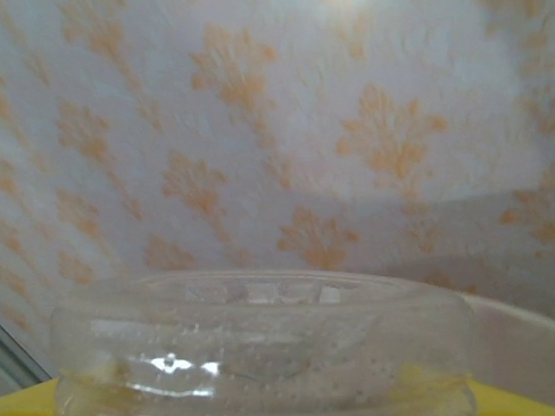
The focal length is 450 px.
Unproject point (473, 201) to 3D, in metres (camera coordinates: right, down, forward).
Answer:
(0.104, -0.003, 0.239)

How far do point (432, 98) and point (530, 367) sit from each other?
125 millimetres

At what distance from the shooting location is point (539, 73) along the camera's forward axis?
19.4 cm

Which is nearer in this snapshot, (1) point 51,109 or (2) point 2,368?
(1) point 51,109

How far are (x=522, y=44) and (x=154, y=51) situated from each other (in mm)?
191

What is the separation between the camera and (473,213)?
243 mm

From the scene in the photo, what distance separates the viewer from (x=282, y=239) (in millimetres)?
310

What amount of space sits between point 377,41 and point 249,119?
3.38 inches

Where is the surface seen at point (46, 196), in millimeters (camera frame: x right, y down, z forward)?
(-209, -11, 393)

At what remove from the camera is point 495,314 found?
6.83 inches

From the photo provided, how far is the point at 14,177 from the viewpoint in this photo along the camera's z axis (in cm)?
39.6

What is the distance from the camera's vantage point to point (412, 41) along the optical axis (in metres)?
0.205

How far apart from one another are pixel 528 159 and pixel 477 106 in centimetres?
3.7

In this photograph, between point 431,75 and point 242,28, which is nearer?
point 431,75

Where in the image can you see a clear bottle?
(258,382)

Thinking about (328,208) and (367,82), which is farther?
(328,208)

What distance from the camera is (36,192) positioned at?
1.296 feet

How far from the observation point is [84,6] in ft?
0.857
